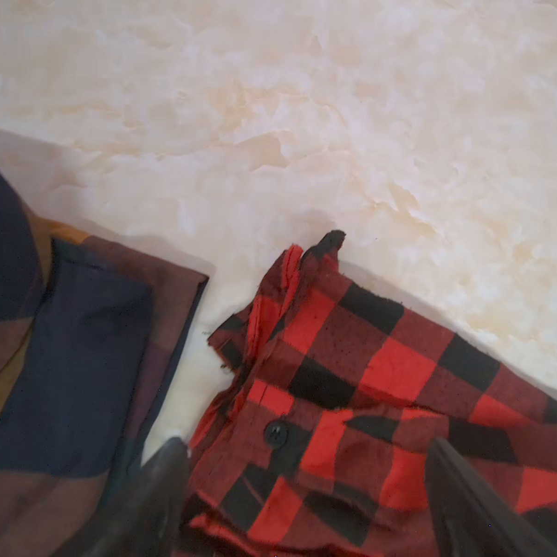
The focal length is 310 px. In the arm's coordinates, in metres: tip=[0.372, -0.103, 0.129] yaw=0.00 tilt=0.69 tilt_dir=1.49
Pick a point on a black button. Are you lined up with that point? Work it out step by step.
Black button: pixel (275, 430)
Going straight down, the gripper lands at: (289, 408)
Offset right in the picture ≈ -0.008 m
Offset up in the picture ≈ -0.012 m
Picture right, in the arm's axes = (cos(yaw), sin(yaw)) = (cos(0.00), sin(0.00)) = (1.000, 0.000)
Picture up, in the arm's axes = (-sin(yaw), cos(yaw)) = (0.000, 1.000)
Move = offset right × picture right + offset up × picture up = -0.008 × (1.000, 0.000) + (-0.012) × (0.000, 1.000) = (-0.008, -0.012) m
Target = tip + move = (0.372, -0.103) + (-0.008, -0.012) = (0.364, -0.115) m
Length of the move = √((-0.008)² + (-0.012)²) = 0.014 m
Lined up (within 0.02 m)? 0.014 < 0.02, so yes
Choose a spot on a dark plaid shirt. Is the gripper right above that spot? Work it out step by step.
Dark plaid shirt: pixel (356, 381)
Going straight down, the gripper lands at: (289, 408)
Offset right in the picture ≈ 0.043 m
Offset up in the picture ≈ 0.012 m
Picture right, in the arm's axes = (cos(yaw), sin(yaw)) = (cos(0.00), sin(0.00)) = (1.000, 0.000)
Picture up, in the arm's axes = (-sin(yaw), cos(yaw)) = (0.000, 1.000)
Move = offset right × picture right + offset up × picture up = 0.043 × (1.000, 0.000) + 0.012 × (0.000, 1.000) = (0.043, 0.012) m
Target = tip + move = (0.372, -0.103) + (0.043, 0.012) = (0.415, -0.091) m
Length of the move = √(0.043² + 0.012²) = 0.045 m
Lined up (within 0.02 m)? 0.045 ≥ 0.02, so no
